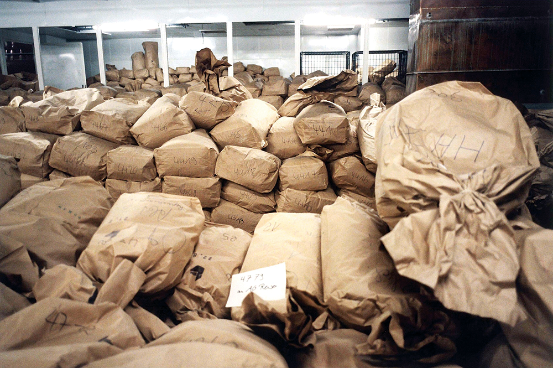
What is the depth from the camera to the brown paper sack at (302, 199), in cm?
199.3
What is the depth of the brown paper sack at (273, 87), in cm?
379.3
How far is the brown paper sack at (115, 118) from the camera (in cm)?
202.7
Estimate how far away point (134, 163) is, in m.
1.94
